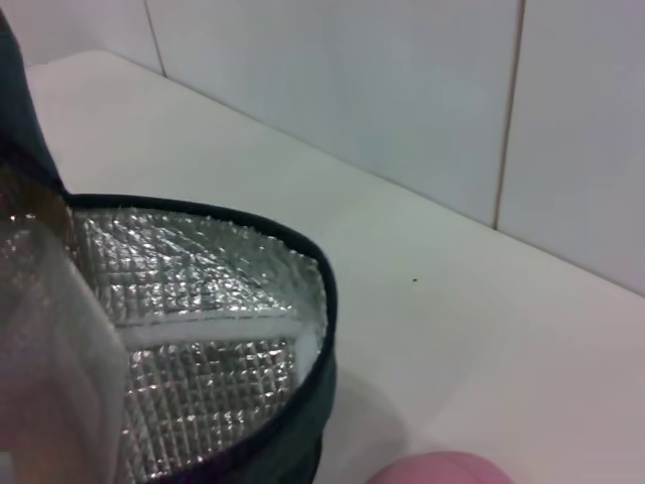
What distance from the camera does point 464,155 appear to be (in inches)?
14.72

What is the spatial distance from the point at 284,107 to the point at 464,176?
0.526 feet

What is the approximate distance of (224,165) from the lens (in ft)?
1.561

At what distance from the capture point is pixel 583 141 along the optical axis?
31.4 centimetres

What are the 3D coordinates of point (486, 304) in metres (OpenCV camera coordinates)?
(0.090, 0.035, 0.351)

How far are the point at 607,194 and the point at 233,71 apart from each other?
0.989 feet

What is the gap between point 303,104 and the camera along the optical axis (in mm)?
452

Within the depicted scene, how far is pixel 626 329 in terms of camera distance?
0.332 m

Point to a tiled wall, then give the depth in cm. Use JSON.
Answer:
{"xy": [403, 100], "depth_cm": 38.0}

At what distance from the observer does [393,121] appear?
1.301 feet

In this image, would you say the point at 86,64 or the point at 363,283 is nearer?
the point at 363,283

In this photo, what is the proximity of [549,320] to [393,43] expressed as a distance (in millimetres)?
181

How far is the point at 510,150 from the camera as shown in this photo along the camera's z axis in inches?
13.73

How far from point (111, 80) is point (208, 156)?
18.9 centimetres

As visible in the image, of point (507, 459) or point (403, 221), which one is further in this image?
point (403, 221)

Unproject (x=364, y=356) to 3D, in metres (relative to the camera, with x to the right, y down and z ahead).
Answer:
(0.019, 0.060, 0.326)

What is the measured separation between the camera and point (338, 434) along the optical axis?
29.0cm
